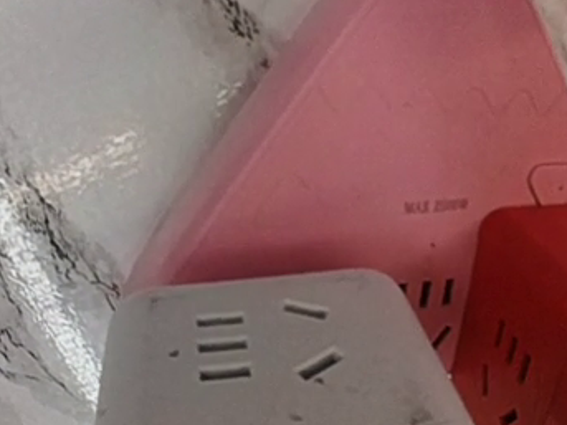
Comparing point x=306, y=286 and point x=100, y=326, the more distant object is point x=100, y=326.
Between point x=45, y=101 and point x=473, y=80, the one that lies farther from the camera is point x=45, y=101.
